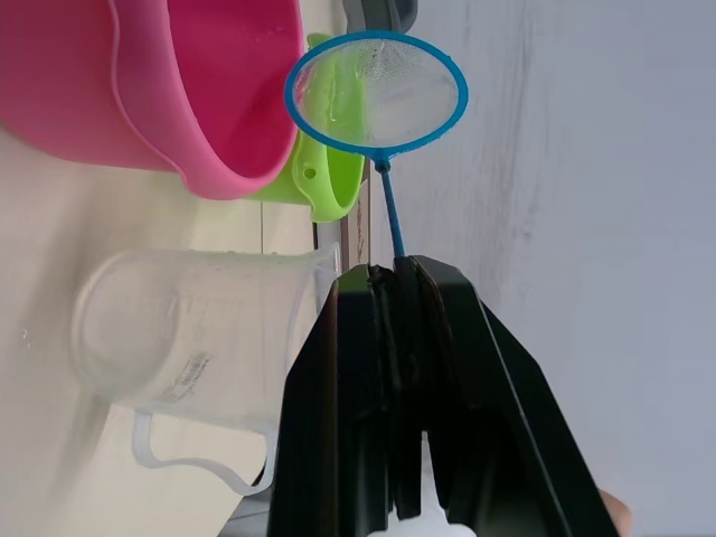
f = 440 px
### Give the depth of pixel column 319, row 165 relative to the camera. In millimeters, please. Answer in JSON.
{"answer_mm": 265}

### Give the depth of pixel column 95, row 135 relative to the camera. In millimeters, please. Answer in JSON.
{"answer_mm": 144}

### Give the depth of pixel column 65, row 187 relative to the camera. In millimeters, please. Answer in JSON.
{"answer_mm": 183}

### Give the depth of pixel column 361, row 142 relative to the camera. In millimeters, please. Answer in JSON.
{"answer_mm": 169}

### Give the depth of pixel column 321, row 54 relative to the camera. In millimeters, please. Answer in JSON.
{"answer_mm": 177}

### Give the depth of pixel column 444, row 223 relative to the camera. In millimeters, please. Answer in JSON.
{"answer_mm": 774}

